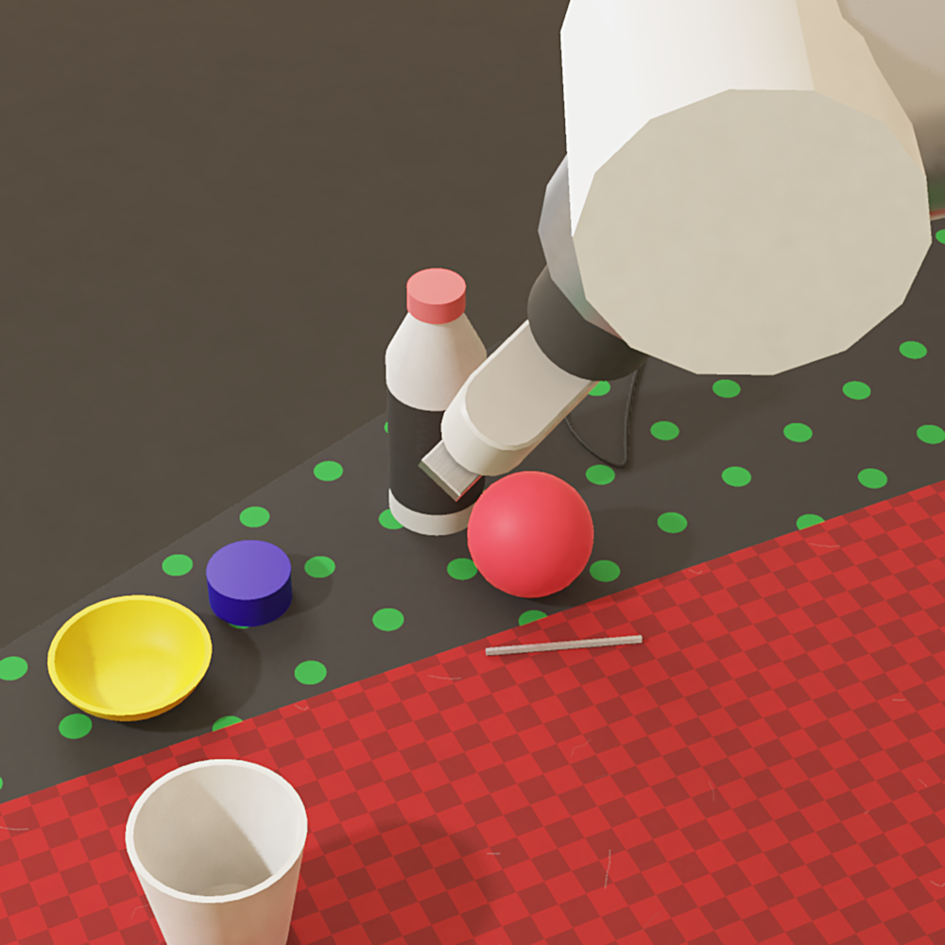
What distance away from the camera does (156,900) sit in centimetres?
96.1

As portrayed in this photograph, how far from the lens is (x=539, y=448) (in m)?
1.275

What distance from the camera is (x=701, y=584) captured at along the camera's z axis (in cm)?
119.4

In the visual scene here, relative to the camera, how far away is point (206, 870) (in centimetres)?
103.2

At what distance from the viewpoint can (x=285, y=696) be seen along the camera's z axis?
3.714 feet

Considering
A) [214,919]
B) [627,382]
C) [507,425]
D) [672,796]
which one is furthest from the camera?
[627,382]

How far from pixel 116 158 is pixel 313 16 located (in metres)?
0.460

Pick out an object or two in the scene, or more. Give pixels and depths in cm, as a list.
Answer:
- bottle (424, 396): 115.4 cm
- cup (219, 853): 102.9 cm

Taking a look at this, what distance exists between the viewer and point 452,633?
1.166m

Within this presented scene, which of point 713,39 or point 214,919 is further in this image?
point 214,919

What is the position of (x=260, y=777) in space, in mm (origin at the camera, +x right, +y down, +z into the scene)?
(-96, 138, 998)

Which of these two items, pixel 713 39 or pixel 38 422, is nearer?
pixel 713 39

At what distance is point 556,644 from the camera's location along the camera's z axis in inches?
45.49

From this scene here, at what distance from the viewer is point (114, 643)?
1.150m

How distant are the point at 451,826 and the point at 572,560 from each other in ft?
0.530

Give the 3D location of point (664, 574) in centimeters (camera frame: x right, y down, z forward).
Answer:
(10.4, 5.5, 120.0)

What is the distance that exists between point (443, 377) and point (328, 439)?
1523 mm

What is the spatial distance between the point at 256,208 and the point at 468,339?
75.01 inches
